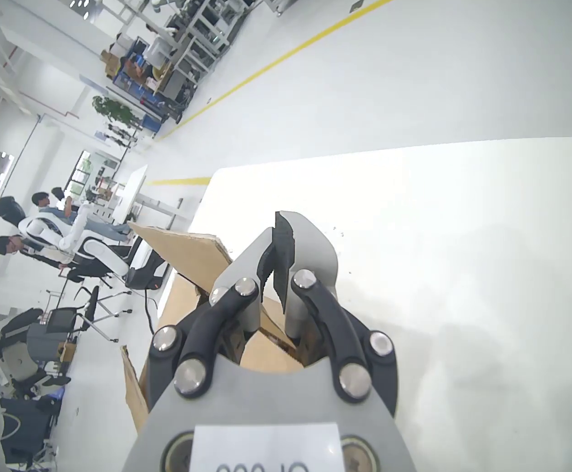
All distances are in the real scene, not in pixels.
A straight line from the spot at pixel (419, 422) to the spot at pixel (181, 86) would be 572.4 centimeters long.
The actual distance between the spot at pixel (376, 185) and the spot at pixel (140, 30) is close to 629.7 centimeters.
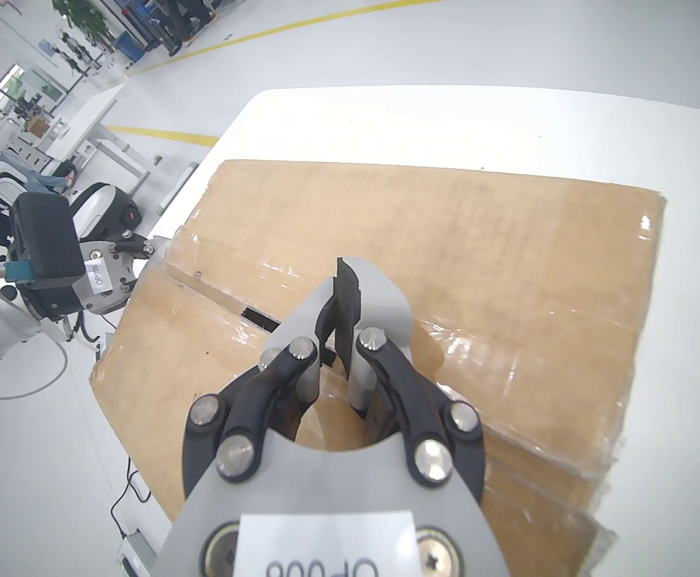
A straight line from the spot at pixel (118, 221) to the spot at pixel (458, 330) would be 230.8 centimeters long.
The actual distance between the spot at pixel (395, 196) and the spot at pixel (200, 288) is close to 15.0 centimeters.
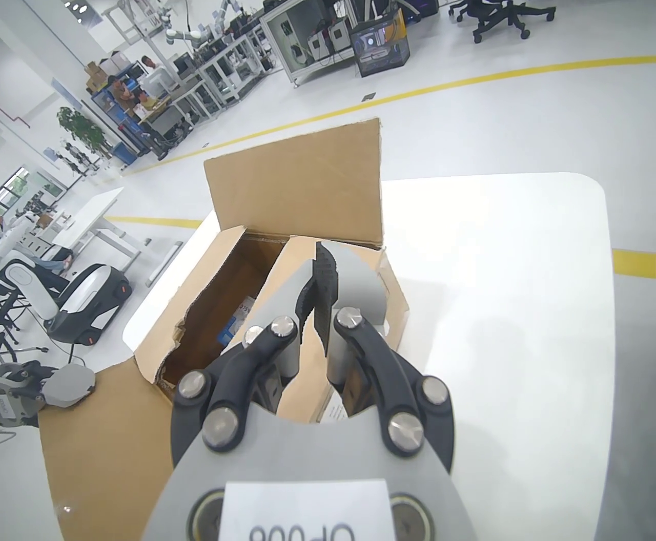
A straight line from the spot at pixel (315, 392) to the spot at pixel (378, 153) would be 21.4 centimeters long.
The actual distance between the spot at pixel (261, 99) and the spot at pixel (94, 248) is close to 315.6 centimeters.
